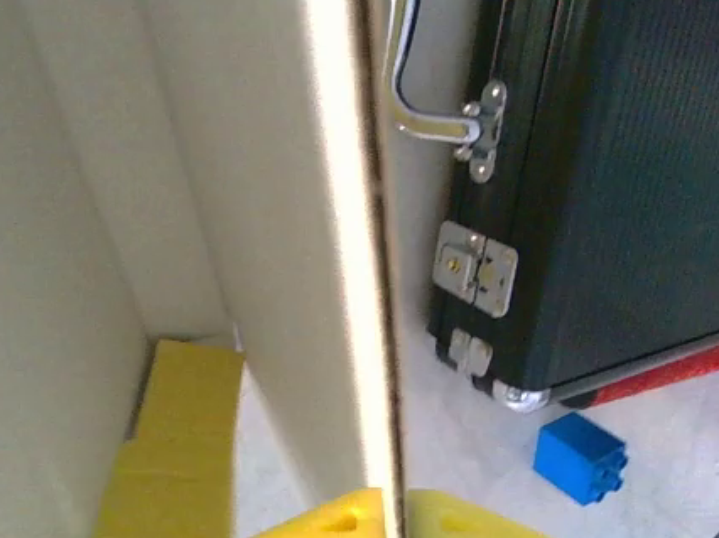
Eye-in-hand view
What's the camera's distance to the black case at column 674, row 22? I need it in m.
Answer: ~0.218 m.
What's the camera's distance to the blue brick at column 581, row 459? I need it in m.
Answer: ~0.366 m.
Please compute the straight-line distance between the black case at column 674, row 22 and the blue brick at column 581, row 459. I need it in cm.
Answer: ~23.7 cm.
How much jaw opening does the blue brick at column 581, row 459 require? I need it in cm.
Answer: ~5.3 cm.
